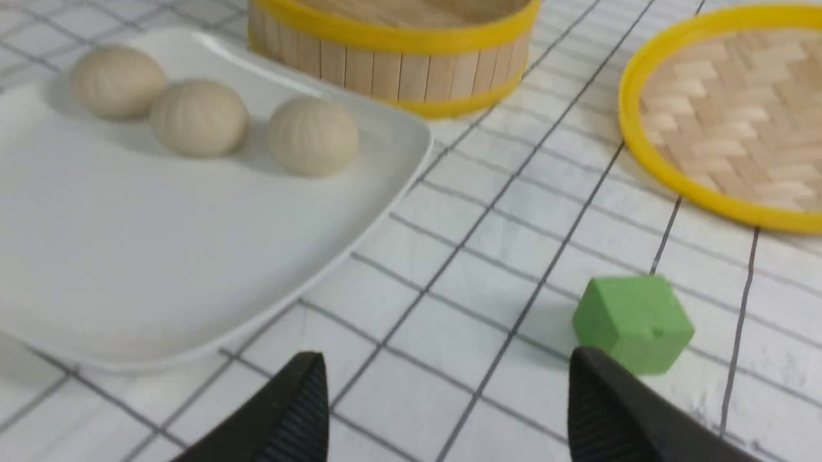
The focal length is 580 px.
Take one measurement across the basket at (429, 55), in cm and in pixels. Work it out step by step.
Real size ≈ 18.3 cm
Opposite edges: (273, 59), (526, 59)
Size in the image = 526 - 273 = 253 px
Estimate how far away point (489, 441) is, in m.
0.23
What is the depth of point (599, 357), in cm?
11.0
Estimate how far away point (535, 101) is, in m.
0.44
